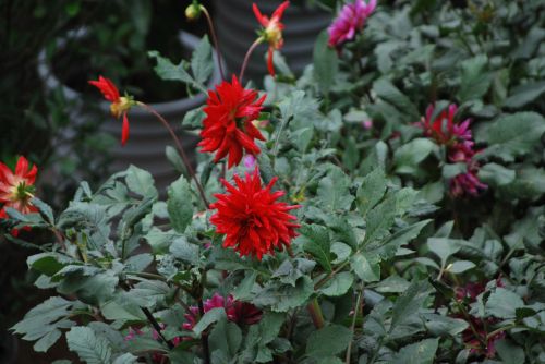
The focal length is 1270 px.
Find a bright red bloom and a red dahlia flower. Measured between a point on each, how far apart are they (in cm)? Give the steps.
Bright red bloom: pixel (253, 217), depth ≈ 134.8 cm
Red dahlia flower: pixel (231, 121), depth ≈ 143.2 cm
Offset in the image plane ≈ 10.9 cm
Depth offset = 143.2 − 134.8 = 8.4 cm
Total distance = √(offset in the image plane² + depth offset²) = √(10.9² + 8.4²) = 13.8 cm
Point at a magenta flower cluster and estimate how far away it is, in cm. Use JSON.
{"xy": [455, 147], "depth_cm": 187.1}
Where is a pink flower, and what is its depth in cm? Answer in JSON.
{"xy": [230, 308], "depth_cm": 146.5}
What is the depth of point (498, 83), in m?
1.984
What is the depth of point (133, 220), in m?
1.460
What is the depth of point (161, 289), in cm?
142.3
